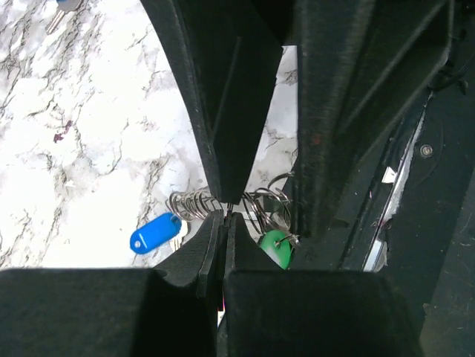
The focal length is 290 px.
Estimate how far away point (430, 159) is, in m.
0.269
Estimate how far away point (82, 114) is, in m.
0.274
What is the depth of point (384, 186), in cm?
26.7
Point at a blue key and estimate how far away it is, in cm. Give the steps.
Position in the image: (159, 230)
Endpoints: (148, 222), (161, 244)
Span in the image = √((161 − 148)² + (244 − 222)²) = 26 px
True span ≈ 2.1 cm
Distance = focal length × true span / span in the image = 290 × 2.1 / 26 = 23.4 cm
